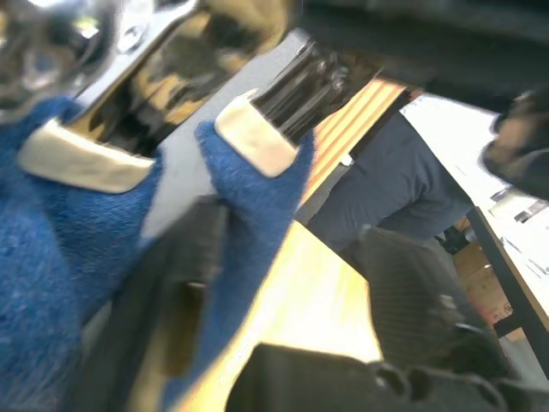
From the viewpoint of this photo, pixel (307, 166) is 10 cm away.
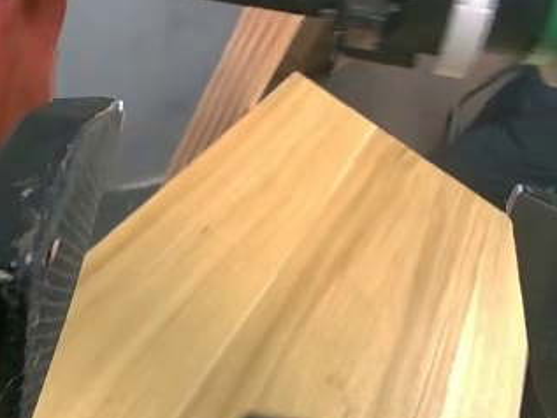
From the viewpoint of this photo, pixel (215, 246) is 51 cm away.
